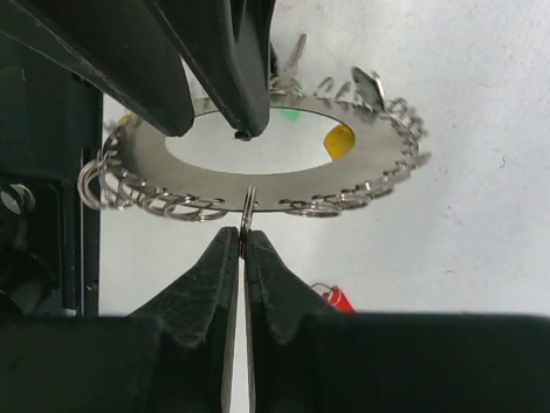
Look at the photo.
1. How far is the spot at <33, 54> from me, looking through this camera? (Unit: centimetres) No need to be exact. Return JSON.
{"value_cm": 33}
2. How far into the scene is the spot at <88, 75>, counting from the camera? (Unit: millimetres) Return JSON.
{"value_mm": 106}
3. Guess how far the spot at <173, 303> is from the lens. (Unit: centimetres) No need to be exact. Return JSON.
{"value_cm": 8}
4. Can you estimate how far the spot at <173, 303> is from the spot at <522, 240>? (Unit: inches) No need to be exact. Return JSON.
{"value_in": 15}
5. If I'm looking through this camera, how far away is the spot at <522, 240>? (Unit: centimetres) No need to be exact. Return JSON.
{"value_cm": 40}
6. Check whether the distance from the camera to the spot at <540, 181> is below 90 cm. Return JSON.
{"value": true}
